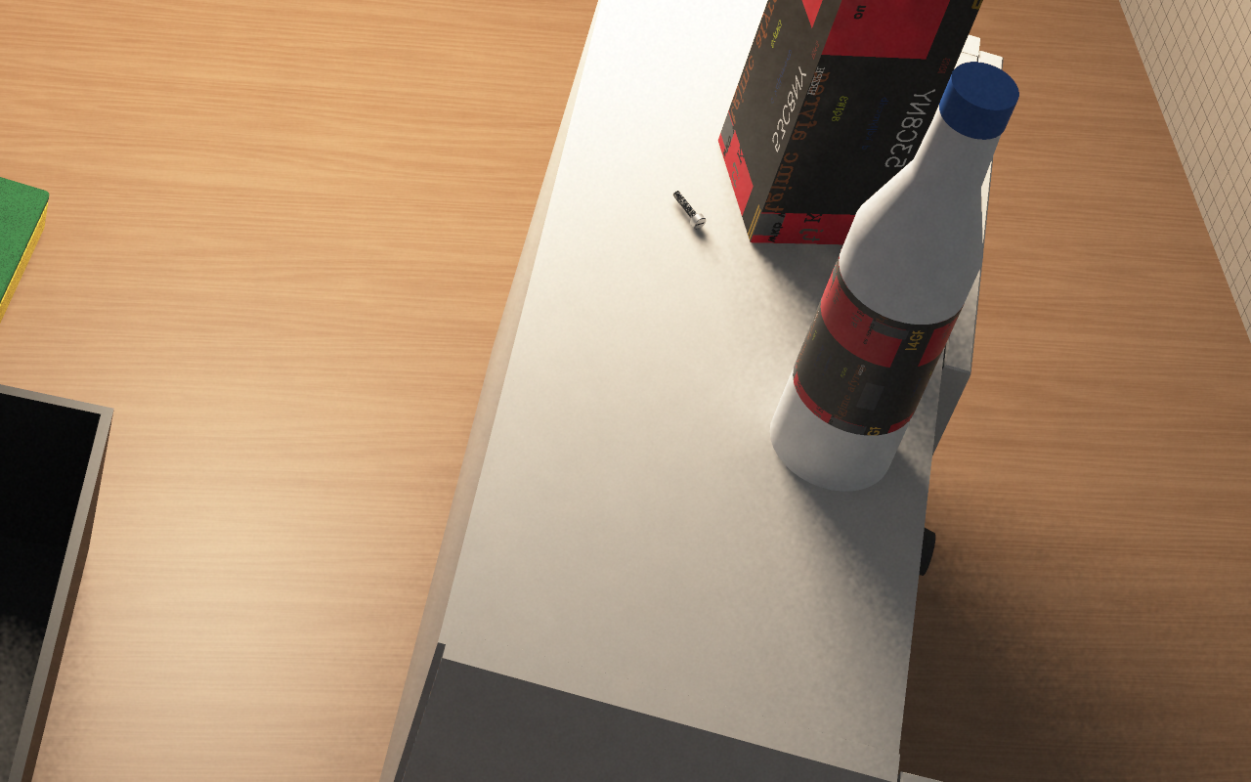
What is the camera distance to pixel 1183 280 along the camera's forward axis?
2.124 m

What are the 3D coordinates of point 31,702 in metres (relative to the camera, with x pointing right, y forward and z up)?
(-0.291, 1.518, -0.152)

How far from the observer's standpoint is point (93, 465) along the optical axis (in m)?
1.627

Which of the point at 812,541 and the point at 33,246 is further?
the point at 33,246

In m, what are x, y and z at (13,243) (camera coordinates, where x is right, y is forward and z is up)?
(-0.364, 1.843, 0.087)

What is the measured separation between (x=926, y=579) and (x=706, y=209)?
404 millimetres

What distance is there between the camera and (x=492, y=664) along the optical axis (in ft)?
4.373

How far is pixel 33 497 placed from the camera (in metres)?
1.704

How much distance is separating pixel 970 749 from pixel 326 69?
636 mm

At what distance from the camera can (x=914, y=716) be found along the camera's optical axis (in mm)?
1805

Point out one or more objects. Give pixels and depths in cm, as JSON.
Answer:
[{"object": "bottle", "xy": [894, 295], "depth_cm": 136.0}]

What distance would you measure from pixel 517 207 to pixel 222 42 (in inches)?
9.04

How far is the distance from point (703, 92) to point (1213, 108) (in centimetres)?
65.8

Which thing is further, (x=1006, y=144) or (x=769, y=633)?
(x=1006, y=144)

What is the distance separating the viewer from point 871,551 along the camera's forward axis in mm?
1431

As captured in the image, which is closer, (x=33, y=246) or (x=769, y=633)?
(x=769, y=633)

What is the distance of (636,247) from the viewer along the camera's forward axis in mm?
1531

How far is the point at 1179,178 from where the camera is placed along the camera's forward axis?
2197 millimetres
